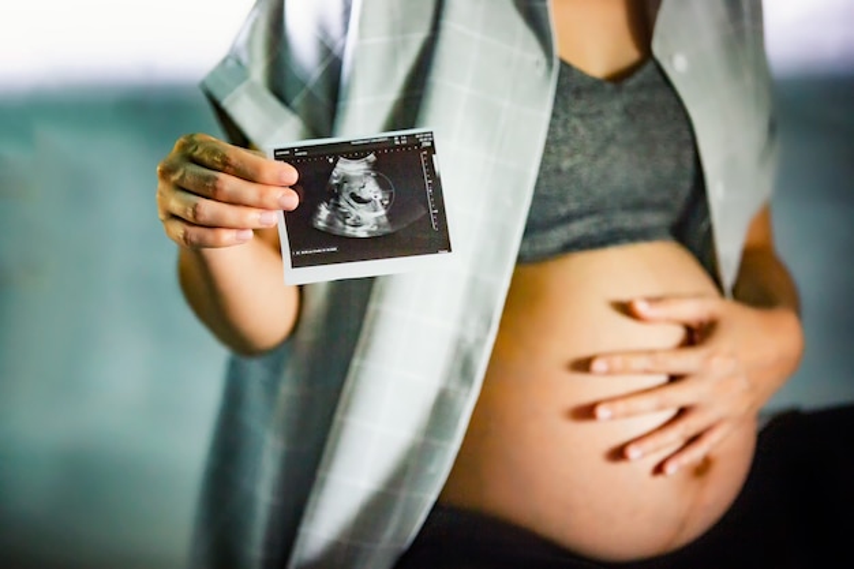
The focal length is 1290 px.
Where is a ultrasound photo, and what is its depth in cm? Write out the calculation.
Position in the image: (363, 206)
Opposite edges: (280, 238), (439, 179)
Size in pixels = √((439 - 280)² + (238 - 179)²) = 170 px
Real size ≈ 10.3 cm
Distance from the camera = focal length × real size / size in pixels = 1290 × 10.3 / 170 = 78.2 cm
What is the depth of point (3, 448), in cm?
82.7
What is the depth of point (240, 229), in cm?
75.2
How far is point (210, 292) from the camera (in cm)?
78.6
